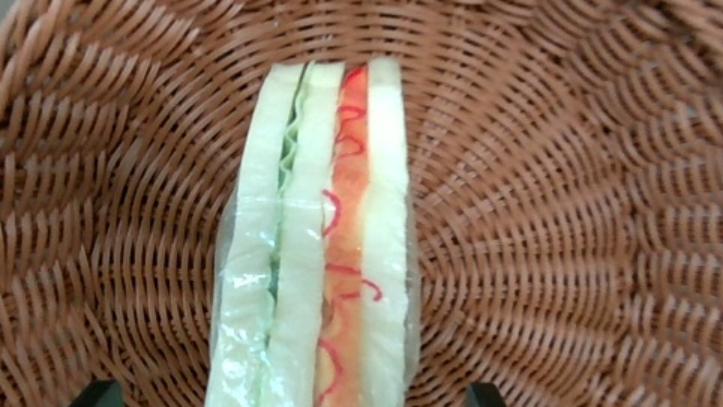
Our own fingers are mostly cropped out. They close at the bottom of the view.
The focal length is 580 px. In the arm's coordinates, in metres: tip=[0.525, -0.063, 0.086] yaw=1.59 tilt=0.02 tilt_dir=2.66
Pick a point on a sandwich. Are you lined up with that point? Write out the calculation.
Sandwich: pixel (315, 317)
Where the gripper would land: (298, 391)
Gap right in the image: about 0.005 m
Gap up in the image: about 0.025 m
Image right, in the arm's axes = (cos(yaw), sin(yaw)) = (cos(1.59), sin(1.59)) = (-0.019, 1.000)
Image up, in the arm's axes = (-sin(yaw), cos(yaw)) = (-1.000, -0.019)
Move = gap right * image right + gap up * image up = 0.005 * (-0.019, 1.000) + 0.025 * (-1.000, -0.019) = (-0.025, 0.005) m
New position = tip + move = (0.525, -0.063) + (-0.025, 0.005) = (0.500, -0.058) m
Distance to move = sqrt((-0.025)^2 + 0.005^2) = 0.025 m
Lined up (within 0.02 m)? 0.025 >= 0.02, so no
